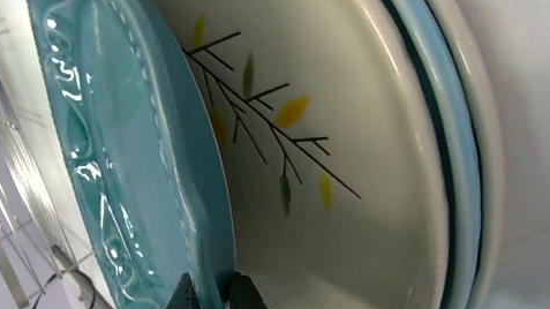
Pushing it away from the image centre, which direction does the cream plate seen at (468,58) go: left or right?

Right.

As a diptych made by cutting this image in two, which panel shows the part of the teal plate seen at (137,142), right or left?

Left.

